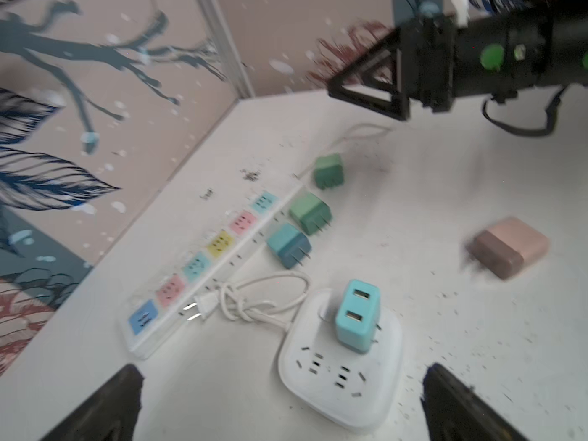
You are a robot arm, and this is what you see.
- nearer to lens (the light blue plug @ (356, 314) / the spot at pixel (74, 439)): The spot at pixel (74, 439)
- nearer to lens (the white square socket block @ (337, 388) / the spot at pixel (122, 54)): The white square socket block @ (337, 388)
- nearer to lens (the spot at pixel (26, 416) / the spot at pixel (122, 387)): The spot at pixel (122, 387)
